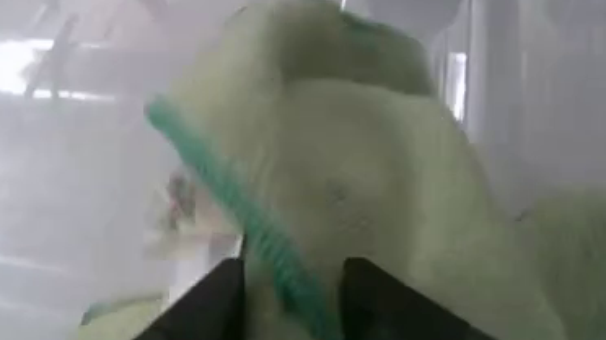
### How far in front of the end effector tip, along its axis, is the towel near (346, 205)? [inches]
0.4

### is the towel near (346, 205) left of the jaws
(yes/no)
no

### Measure how far the towel near (346, 205) sits above or below the gripper's centerline in the wrist view. [inches] Positive means down.
-0.5

